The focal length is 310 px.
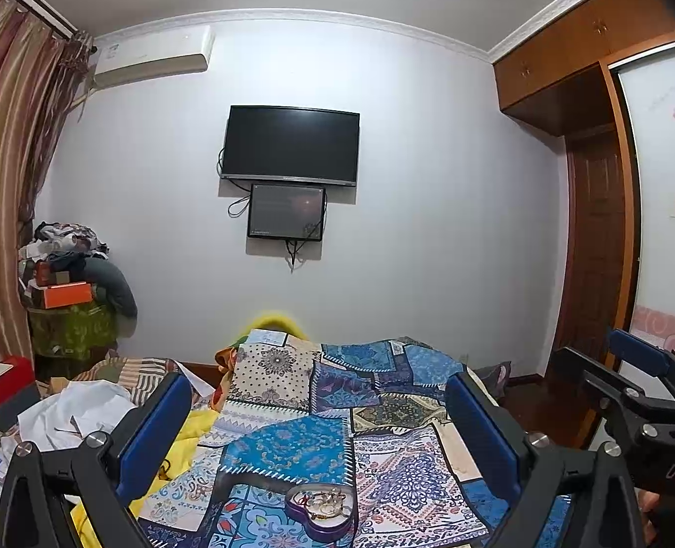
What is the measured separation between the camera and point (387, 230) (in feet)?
5.68

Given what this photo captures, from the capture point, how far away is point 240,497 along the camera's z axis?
0.34m

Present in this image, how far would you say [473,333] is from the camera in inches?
74.80

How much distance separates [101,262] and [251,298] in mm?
892

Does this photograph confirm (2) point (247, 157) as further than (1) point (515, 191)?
No

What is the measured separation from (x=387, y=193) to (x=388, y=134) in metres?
0.38

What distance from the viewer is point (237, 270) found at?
5.349 feet

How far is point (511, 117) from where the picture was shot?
70.82 inches

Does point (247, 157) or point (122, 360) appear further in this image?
point (247, 157)

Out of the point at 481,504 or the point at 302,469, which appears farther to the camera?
the point at 302,469

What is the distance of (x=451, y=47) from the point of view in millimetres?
1670

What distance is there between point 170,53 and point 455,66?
1.90m

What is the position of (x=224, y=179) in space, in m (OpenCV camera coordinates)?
(-0.623, -0.539, 1.568)

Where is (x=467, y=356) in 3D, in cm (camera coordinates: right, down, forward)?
(91.2, 56.2, 191.9)

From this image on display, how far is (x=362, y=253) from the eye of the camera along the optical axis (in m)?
1.73

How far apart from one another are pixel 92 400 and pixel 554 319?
9.290 feet

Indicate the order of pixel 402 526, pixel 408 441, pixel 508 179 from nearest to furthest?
1. pixel 402 526
2. pixel 408 441
3. pixel 508 179

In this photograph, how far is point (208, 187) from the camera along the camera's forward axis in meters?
1.56

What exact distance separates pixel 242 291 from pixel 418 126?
146.1cm

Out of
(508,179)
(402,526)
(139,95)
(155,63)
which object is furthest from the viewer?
(508,179)

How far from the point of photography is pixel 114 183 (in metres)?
1.45

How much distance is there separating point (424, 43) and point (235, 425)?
242.6 centimetres

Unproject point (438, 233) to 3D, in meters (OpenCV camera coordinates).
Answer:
(0.620, -0.250, 1.782)
